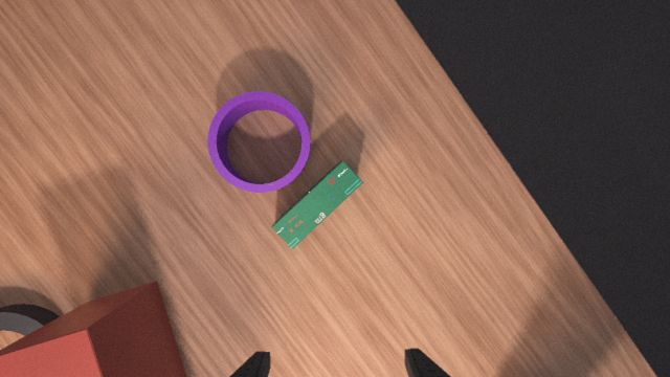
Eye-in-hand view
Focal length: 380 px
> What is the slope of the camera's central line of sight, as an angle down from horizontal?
85 deg
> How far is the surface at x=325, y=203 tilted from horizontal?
0 deg
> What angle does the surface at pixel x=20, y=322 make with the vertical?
90 deg
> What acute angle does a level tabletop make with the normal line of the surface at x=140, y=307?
0 deg
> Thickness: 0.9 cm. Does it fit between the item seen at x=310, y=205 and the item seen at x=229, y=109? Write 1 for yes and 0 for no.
1
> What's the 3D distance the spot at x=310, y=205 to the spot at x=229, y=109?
11.2 cm
